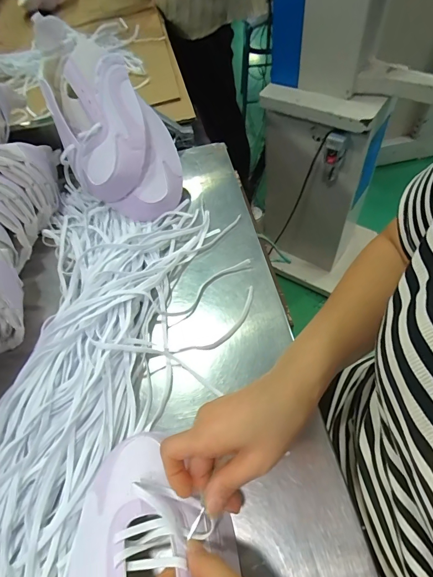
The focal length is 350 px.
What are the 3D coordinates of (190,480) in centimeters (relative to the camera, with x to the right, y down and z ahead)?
(-2.1, 15.5, 28.4)

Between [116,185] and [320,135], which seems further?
[320,135]

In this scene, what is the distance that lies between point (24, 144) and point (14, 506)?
46.9 centimetres

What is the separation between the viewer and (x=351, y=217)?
1.244 metres

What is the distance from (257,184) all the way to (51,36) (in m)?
0.789

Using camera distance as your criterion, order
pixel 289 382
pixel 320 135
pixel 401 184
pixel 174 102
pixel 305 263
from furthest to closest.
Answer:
pixel 401 184 > pixel 305 263 > pixel 320 135 > pixel 174 102 > pixel 289 382

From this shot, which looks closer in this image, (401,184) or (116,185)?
(116,185)

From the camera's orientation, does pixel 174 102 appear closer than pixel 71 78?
No

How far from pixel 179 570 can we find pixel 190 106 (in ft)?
2.257

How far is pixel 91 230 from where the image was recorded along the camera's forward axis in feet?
1.583

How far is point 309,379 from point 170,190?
354 mm

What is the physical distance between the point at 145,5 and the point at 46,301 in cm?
77.6

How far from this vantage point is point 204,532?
281 millimetres

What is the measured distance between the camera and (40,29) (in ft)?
1.543

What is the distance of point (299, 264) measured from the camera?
4.178 ft

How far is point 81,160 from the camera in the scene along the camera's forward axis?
48.0 centimetres

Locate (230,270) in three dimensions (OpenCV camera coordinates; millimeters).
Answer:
(18, -23, 458)

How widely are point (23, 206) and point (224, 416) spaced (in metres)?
0.400

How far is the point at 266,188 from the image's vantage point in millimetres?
1202

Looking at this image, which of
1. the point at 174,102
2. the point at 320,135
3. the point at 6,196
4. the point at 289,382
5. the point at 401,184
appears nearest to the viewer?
the point at 289,382

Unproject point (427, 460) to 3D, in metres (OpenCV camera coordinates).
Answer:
(0.117, 0.096, 0.197)

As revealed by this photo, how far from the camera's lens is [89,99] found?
46.2cm

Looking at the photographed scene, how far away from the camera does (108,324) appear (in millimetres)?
400
